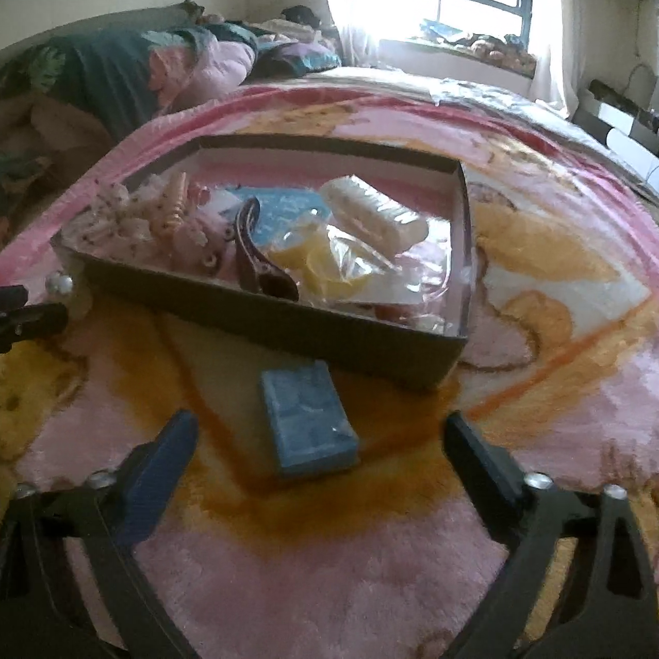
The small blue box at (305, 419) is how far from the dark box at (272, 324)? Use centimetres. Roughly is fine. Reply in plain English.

As the crow flies, the dark box at (272, 324) to the small blue box at (305, 419) is 5 centimetres.

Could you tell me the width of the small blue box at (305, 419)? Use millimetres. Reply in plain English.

A gripper closing on the small blue box at (305, 419) needs an opening of about 28 millimetres.

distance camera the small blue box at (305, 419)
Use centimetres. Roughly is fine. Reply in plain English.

In this image, the depth of the small blue box at (305, 419) is roughly 11 centimetres.

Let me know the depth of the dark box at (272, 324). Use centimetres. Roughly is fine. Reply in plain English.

The dark box at (272, 324) appears at a camera distance of 14 centimetres.

